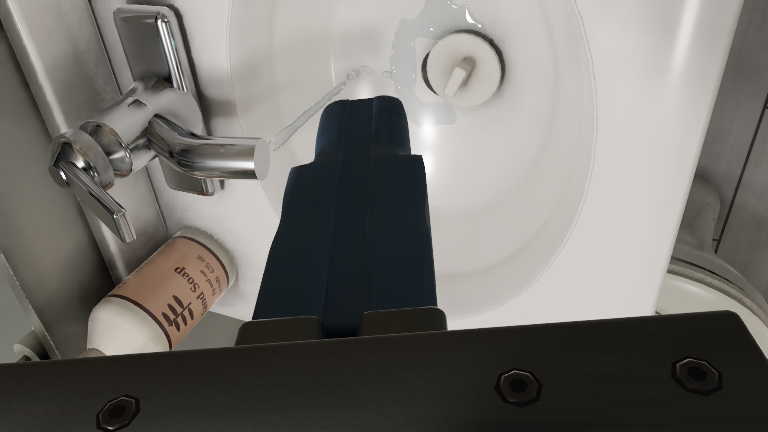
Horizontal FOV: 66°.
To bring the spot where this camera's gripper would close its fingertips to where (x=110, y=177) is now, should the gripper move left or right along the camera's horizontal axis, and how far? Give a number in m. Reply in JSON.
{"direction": "left", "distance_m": 0.170}

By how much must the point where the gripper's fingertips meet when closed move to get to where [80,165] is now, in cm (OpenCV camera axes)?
(-18.1, -1.3, 20.6)

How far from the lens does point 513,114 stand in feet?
1.518

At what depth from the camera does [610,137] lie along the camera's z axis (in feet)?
1.084

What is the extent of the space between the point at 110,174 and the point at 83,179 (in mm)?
34

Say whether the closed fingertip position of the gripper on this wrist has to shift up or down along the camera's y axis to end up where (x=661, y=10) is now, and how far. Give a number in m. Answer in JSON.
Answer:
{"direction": "up", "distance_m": 0.082}

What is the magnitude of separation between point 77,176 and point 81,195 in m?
0.012

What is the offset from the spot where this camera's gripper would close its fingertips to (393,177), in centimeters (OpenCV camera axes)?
(0.6, 1.1, -4.0)

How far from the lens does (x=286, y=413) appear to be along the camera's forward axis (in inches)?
2.43

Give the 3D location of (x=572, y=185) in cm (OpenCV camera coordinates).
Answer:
(12.5, -2.0, 38.9)

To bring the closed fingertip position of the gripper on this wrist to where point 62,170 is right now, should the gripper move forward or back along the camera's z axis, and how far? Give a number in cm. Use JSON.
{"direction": "forward", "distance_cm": 20.5}

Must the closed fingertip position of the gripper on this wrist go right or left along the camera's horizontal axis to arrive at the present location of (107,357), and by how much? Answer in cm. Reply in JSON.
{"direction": "left", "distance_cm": 3.0}

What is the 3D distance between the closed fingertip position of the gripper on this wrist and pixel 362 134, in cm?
2.3

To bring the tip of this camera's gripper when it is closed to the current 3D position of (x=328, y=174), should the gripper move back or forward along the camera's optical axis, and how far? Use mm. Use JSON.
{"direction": "back", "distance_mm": 37}

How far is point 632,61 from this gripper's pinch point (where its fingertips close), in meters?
0.210

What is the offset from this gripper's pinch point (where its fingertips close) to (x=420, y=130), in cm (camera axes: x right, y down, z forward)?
(3.6, -5.7, 36.2)

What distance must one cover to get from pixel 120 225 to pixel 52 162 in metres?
0.089

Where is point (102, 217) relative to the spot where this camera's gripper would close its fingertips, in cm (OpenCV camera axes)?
(-15.4, 1.9, 17.6)

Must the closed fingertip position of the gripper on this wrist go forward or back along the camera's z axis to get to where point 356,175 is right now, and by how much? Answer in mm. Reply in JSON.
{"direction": "back", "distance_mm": 36}

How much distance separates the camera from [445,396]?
0.200ft
